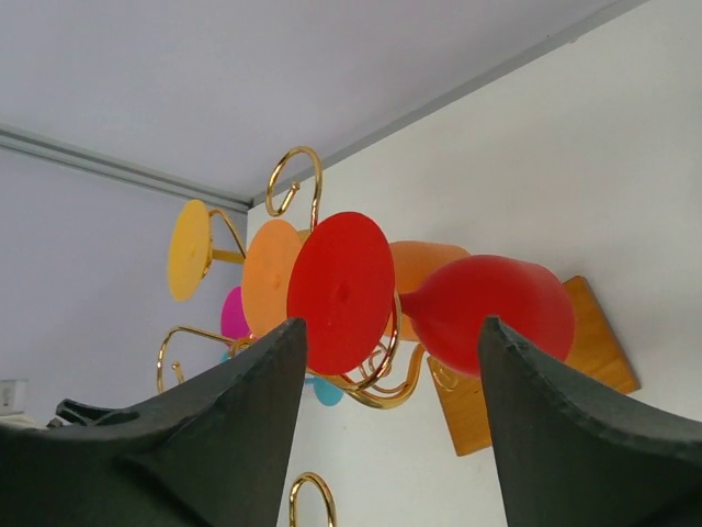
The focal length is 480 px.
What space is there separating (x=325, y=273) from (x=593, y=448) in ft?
0.579

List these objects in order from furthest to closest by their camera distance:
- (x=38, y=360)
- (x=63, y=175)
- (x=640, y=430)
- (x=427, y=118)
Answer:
1. (x=63, y=175)
2. (x=38, y=360)
3. (x=427, y=118)
4. (x=640, y=430)

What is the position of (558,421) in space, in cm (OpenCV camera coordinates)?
(3.4, 2.5, 7.3)

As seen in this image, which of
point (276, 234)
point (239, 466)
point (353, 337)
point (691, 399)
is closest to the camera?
point (239, 466)

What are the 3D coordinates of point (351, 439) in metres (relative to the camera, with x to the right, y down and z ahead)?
(0.002, 0.251, 0.675)

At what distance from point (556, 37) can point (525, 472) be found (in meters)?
0.594

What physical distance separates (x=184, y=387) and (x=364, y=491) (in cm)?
61.8

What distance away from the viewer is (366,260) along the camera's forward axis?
208 mm

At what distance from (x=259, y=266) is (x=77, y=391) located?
0.619 metres

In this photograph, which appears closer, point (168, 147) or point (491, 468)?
point (491, 468)

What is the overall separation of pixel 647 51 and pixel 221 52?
0.495 metres

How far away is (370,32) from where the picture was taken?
571mm

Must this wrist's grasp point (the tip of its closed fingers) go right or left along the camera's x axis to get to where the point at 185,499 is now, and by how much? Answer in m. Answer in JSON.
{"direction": "left", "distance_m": 0.036}

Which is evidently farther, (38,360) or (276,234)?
(38,360)

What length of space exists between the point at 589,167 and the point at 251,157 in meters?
0.573

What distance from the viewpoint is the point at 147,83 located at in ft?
2.205

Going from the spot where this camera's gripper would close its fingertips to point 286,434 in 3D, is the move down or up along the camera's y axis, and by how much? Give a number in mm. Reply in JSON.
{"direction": "down", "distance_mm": 24}

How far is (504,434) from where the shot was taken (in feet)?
0.360

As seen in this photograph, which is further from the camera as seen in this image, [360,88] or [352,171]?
[352,171]

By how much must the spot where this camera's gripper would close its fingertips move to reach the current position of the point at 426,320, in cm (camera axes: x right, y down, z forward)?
(2.9, 1.2, 11.2)

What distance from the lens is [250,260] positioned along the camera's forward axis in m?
0.319

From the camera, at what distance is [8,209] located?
76.1cm

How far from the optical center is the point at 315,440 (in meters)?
0.732

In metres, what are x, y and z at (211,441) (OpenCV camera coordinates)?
(-0.021, 0.027, 0.073)

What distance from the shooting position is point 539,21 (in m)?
0.543

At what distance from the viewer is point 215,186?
3.149 feet

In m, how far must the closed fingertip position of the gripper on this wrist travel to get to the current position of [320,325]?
0.081
